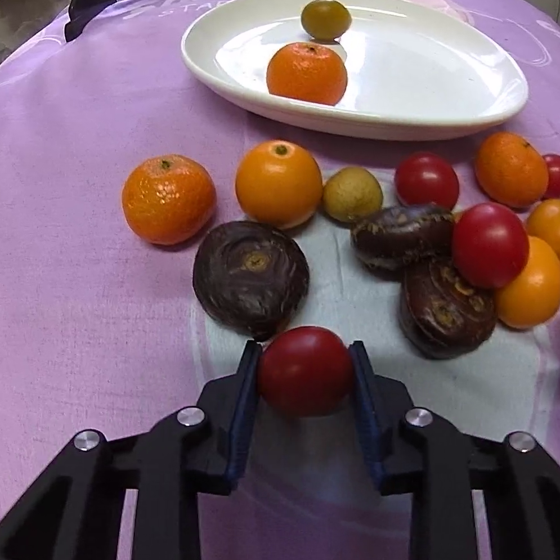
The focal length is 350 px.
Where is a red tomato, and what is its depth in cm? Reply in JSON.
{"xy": [307, 378], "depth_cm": 10.0}
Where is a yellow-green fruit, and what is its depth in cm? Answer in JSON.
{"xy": [353, 195], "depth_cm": 14.2}
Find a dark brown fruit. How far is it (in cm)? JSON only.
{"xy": [250, 271], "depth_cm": 12.1}
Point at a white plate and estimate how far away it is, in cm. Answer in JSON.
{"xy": [425, 76], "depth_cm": 22.3}
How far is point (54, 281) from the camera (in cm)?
14.0
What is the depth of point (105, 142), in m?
0.19
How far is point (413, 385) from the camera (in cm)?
12.2
